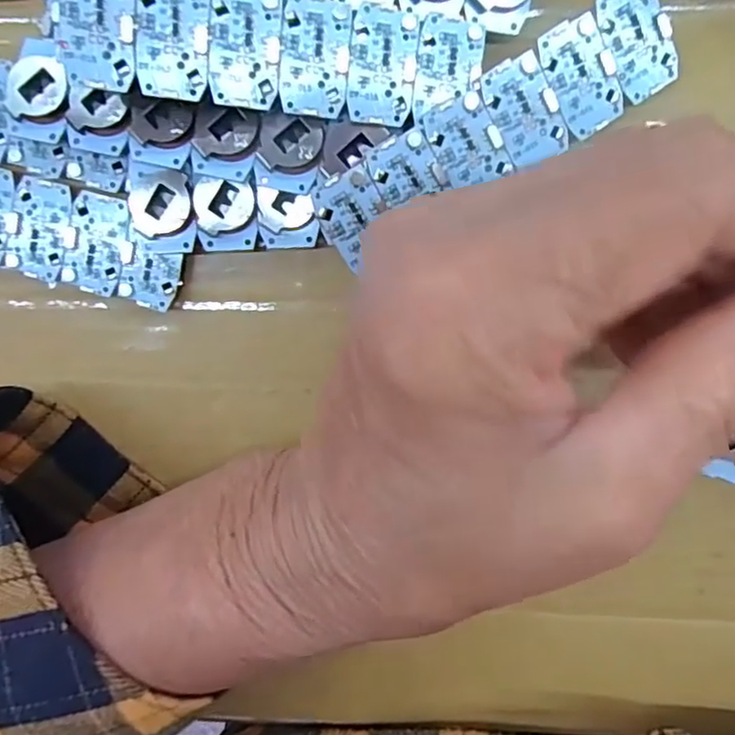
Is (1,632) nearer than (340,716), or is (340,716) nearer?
(1,632)

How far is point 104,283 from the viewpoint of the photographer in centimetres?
19.2

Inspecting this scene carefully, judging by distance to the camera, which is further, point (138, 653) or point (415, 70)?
point (415, 70)

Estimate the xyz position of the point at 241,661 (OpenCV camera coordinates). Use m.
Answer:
(-0.027, 0.064, 0.137)

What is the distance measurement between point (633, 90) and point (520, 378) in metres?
0.121

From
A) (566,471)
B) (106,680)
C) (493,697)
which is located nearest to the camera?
(566,471)

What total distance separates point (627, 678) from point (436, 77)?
0.201m

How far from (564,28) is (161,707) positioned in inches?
7.76

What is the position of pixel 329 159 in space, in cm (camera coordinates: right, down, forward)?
(-1.1, -5.8, 17.0)

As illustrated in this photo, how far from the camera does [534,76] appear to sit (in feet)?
0.541

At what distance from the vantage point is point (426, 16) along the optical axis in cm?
16.3

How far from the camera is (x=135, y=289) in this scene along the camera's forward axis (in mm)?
191

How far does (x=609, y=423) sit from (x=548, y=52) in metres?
0.108

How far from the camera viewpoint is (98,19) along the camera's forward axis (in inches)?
6.06

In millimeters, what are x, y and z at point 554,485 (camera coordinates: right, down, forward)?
(33, 21, 109)

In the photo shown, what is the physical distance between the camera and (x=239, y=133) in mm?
171

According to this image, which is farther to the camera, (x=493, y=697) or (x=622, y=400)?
(x=493, y=697)

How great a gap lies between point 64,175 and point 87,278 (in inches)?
1.23

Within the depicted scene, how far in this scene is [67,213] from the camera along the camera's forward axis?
18.9cm

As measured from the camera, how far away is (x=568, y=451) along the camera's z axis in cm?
11.0

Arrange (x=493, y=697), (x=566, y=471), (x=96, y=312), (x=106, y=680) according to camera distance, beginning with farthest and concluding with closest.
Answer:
(x=493, y=697), (x=96, y=312), (x=106, y=680), (x=566, y=471)

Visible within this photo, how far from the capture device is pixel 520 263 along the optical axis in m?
0.093

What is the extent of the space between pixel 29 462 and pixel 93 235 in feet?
0.254
